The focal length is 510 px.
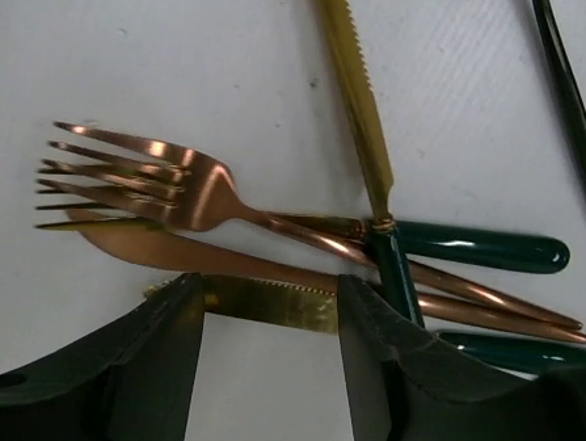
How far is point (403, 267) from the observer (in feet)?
0.612

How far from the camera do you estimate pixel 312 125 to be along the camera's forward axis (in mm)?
175

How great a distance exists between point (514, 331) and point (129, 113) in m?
0.171

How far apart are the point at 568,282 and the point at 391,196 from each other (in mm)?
88

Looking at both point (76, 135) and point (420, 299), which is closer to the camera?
point (76, 135)

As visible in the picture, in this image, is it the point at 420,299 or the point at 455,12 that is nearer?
the point at 455,12

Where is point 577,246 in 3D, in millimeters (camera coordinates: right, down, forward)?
(114, 10, 205)

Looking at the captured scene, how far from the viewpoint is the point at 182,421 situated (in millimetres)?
119

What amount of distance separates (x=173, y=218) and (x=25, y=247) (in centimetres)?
5.2

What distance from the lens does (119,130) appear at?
16.6cm

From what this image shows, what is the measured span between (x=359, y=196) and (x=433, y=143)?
32 millimetres

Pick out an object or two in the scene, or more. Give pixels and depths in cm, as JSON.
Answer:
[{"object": "copper fork", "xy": [146, 176], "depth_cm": 17.0}, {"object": "gold serrated knife blade", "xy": [257, 301], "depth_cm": 19.2}]

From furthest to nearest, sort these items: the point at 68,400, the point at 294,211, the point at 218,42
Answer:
the point at 294,211 → the point at 218,42 → the point at 68,400

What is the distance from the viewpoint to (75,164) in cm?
16.7

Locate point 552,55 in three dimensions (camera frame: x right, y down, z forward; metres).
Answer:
(0.088, -0.056, 0.175)

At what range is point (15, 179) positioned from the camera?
0.166 m

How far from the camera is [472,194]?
0.191 m

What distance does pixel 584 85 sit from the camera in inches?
7.23
